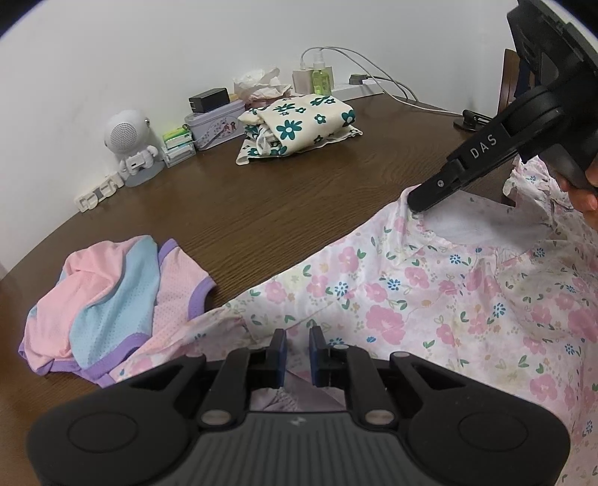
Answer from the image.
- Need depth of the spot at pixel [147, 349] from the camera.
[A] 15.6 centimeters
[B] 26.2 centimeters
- A
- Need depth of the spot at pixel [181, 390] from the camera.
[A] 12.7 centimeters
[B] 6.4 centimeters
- B
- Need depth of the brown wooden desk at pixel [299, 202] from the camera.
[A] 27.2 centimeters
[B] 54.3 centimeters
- A
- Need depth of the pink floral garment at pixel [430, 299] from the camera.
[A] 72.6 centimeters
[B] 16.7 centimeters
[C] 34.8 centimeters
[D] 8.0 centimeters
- B
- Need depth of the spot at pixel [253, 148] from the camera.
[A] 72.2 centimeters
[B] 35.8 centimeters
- B
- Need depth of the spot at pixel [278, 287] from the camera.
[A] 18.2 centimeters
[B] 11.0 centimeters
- A
